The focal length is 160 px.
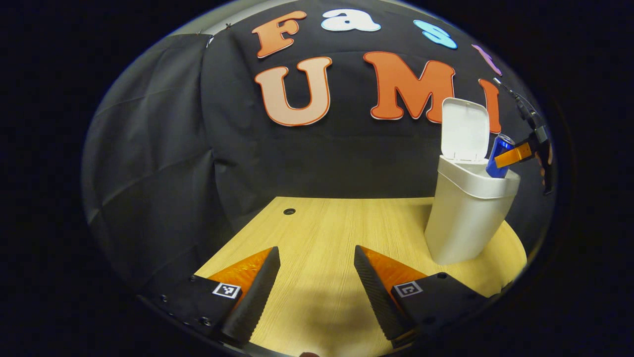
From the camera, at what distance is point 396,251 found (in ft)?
1.07

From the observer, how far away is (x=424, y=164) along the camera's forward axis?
42.9 cm

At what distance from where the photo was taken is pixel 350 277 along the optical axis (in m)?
0.28

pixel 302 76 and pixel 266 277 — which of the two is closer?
pixel 266 277

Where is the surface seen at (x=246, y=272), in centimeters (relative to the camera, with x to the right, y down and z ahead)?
(-5.0, 7.5, 8.9)

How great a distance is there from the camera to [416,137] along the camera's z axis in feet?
1.31

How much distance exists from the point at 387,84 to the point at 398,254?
520mm

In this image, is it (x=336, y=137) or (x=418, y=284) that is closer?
(x=418, y=284)

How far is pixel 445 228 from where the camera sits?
23.4 cm

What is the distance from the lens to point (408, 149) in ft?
1.39

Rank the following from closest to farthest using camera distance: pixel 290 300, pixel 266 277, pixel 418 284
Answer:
pixel 418 284 → pixel 266 277 → pixel 290 300

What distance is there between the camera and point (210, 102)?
486mm

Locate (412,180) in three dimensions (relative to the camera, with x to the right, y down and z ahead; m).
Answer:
(0.323, -0.003, 0.465)

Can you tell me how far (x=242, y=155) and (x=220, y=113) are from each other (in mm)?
232

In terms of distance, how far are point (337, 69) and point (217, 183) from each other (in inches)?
27.56

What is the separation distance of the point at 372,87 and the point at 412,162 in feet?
0.95

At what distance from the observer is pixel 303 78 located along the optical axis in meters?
0.40

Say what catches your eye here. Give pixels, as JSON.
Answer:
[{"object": "counter", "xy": [346, 223]}]
